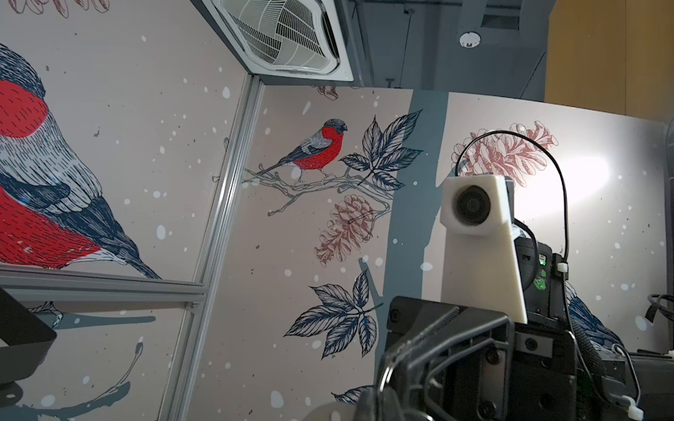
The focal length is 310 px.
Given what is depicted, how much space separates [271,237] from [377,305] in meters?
0.29

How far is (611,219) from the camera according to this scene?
0.61 m

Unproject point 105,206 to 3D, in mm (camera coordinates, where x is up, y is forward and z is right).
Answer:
(3, 567, -373)

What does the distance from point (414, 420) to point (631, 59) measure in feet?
4.20

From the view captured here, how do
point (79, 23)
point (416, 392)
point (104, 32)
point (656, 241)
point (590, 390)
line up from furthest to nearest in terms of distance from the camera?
point (656, 241) > point (104, 32) > point (79, 23) > point (590, 390) > point (416, 392)

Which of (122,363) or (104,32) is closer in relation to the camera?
(104,32)

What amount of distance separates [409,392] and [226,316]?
73.4 centimetres

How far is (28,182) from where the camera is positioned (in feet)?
1.54

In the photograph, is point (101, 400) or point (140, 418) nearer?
point (101, 400)

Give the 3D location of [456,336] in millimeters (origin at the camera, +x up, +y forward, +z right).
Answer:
(-50, 126, 51)

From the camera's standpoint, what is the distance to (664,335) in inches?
21.29

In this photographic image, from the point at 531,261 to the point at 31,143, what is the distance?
0.61m

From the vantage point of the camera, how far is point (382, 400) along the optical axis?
8.4 centimetres

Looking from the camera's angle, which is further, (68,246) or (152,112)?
(152,112)

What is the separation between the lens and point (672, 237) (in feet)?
1.91

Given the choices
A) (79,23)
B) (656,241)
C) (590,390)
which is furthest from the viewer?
(656,241)

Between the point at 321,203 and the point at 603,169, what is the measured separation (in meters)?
0.64

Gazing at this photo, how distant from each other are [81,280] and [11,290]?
0.254 feet

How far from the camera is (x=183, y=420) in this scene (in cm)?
72.4

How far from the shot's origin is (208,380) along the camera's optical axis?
73.4 cm

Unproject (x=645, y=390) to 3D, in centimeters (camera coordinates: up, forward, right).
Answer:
(-15.0, 24.1, 27.4)

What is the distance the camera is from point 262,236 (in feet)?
2.57

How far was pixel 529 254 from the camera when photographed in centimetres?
22.1
